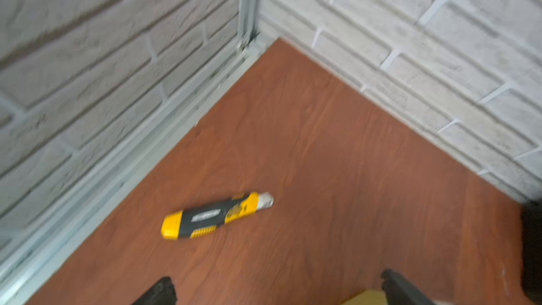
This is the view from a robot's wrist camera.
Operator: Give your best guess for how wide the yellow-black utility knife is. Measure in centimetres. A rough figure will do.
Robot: 3 cm
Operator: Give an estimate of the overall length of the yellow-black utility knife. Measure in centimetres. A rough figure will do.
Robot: 16 cm
